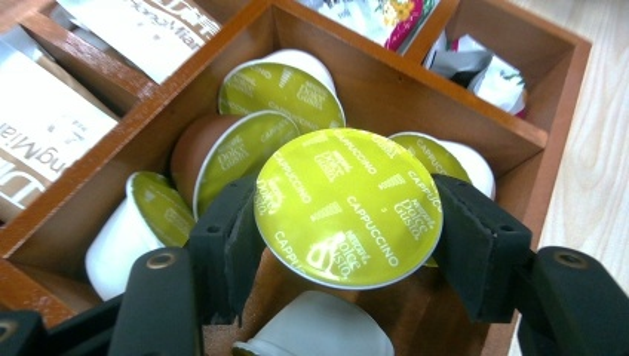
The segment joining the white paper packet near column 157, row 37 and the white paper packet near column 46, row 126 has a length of 2.0 inches.
